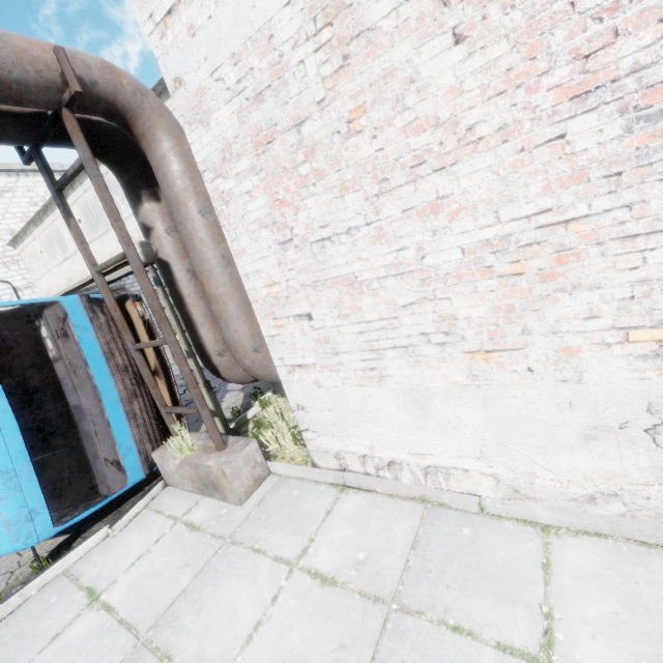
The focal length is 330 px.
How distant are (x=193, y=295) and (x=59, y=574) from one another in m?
3.81

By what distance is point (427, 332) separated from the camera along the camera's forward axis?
285 cm

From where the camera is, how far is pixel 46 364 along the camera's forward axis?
529 cm

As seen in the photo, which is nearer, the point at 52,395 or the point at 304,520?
the point at 304,520

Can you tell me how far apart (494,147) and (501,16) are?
665 mm

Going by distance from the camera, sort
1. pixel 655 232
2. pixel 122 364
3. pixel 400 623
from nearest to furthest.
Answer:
pixel 655 232 → pixel 400 623 → pixel 122 364

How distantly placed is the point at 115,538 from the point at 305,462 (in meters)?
2.62

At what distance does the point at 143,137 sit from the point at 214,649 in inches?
207

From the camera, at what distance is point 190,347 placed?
481 centimetres

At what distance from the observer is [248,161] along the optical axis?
10.2 feet

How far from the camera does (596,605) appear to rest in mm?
2150

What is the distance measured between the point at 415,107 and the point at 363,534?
363 cm

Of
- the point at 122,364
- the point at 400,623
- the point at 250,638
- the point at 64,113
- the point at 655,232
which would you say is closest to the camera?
the point at 655,232

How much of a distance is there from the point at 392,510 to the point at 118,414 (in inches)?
160

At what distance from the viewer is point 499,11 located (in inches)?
74.2

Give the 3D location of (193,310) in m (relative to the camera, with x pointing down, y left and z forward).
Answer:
(-0.33, 2.12, 5.08)

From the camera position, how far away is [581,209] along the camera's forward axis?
2.03 metres

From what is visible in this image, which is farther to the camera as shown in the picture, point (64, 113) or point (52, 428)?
point (52, 428)

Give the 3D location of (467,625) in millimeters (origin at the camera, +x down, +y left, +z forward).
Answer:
(2007, -931, 2266)

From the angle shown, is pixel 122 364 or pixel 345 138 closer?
pixel 345 138

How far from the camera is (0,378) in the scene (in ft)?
17.7

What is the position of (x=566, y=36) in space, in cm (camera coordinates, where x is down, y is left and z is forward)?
(-159, -127, 179)

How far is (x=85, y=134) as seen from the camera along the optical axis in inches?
163
